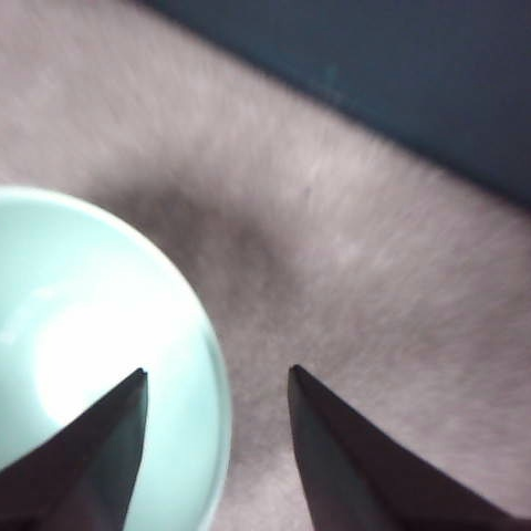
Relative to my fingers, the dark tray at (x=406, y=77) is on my right.
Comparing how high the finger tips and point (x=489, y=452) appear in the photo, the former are higher.
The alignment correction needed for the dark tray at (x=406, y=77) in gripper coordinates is 6.3 centimeters right and 7.0 centimeters up.
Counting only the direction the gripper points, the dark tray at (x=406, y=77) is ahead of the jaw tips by 7.5 centimeters.
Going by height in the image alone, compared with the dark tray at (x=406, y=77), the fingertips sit lower.
